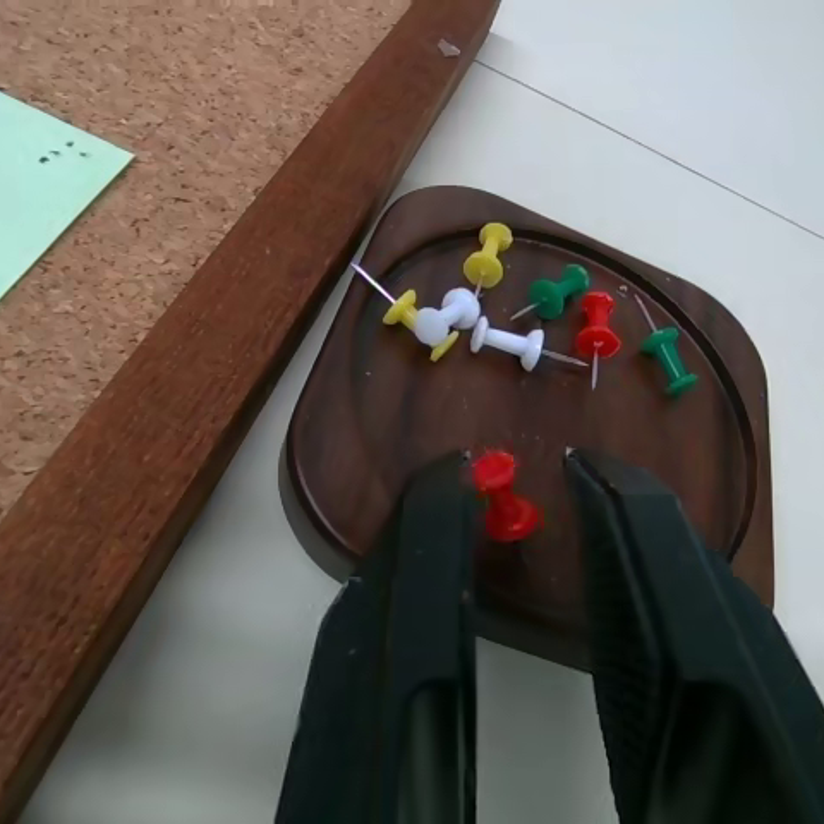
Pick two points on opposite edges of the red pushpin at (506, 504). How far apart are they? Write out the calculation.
Physical span ≈ 1.5 cm
Endpoints: (493, 451), (516, 540)
Apparent span = sqrt((516 - 493)^2 + (540 - 451)^2) = 92 px
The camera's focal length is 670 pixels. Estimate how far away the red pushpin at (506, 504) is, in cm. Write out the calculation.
Depth = focal length * physical span / apparent span = 670 * 1.5 / 92 = 10.9 cm
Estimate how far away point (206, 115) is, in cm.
12.9
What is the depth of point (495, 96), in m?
0.181
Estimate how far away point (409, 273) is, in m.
0.129
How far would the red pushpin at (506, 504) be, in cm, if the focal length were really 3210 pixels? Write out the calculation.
Depth = focal length * physical span / apparent span = 3210 * 1.5 / 92 = 52.3 cm
